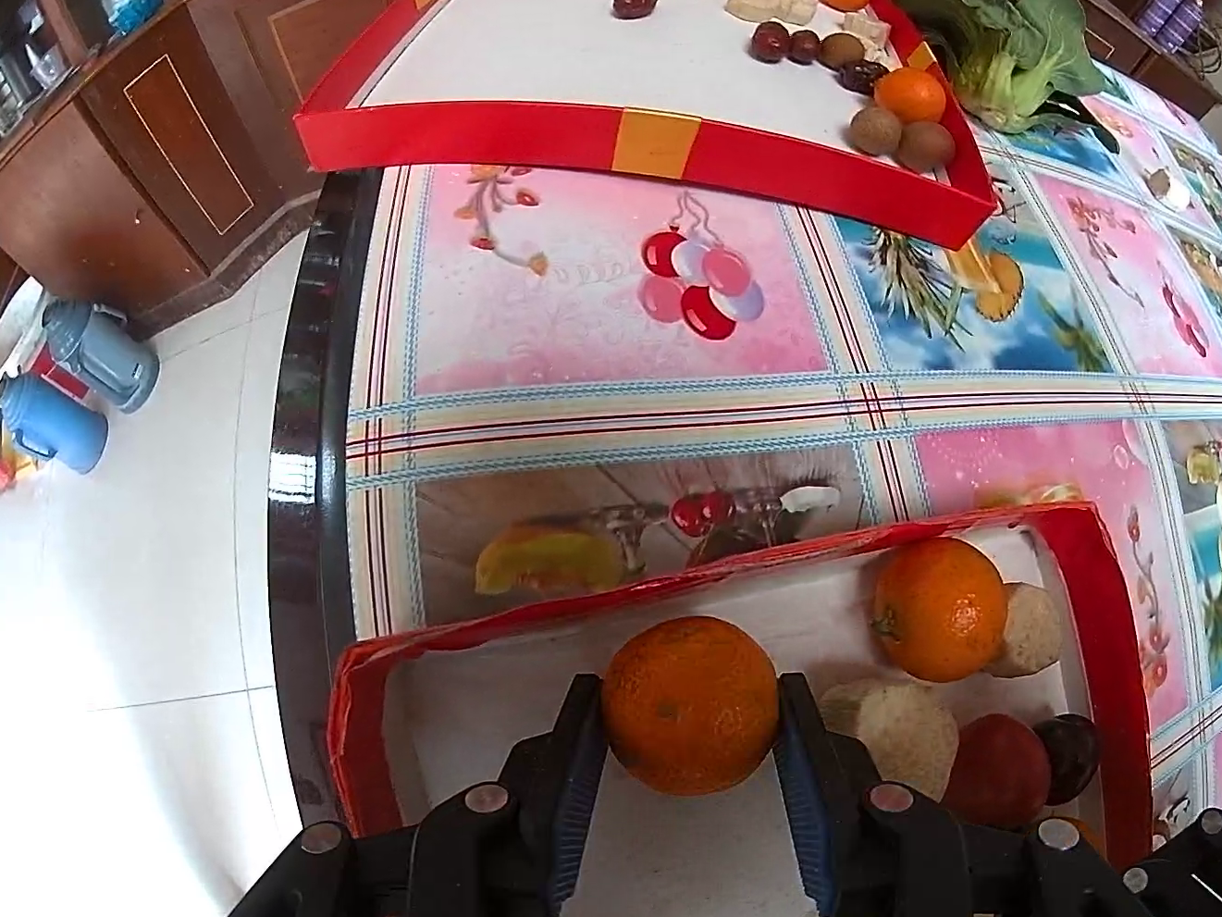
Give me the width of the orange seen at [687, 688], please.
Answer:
The width across the orange seen at [687, 688] works out to 3.4 cm.
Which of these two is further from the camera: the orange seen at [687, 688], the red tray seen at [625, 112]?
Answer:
Between the orange seen at [687, 688] and the red tray seen at [625, 112], the greater distance from the camera belongs to the red tray.
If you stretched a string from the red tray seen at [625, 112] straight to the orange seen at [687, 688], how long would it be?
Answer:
Measured in 3D, the distance from the red tray seen at [625, 112] to the orange seen at [687, 688] is 16.6 cm.
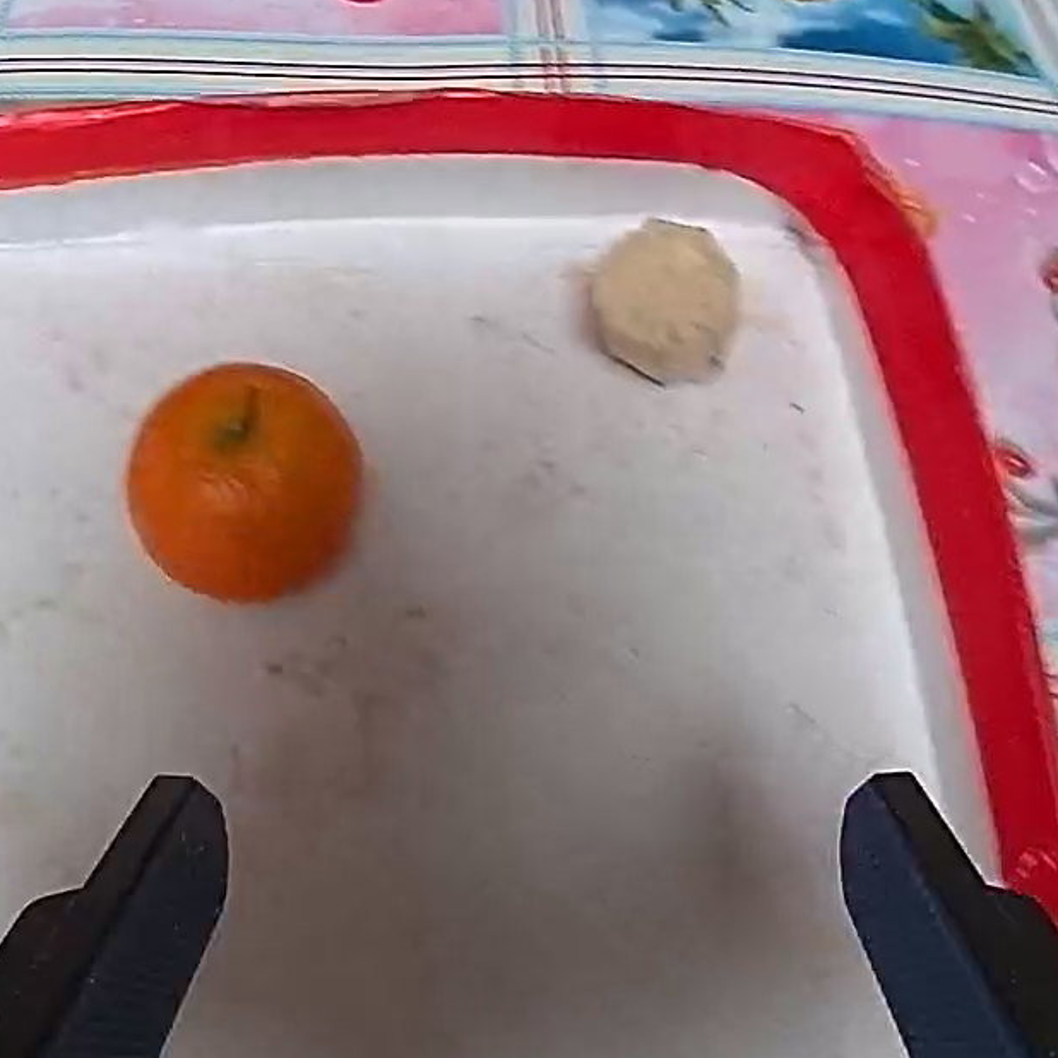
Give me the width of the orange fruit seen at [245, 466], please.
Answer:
The width across the orange fruit seen at [245, 466] works out to 3.4 cm.
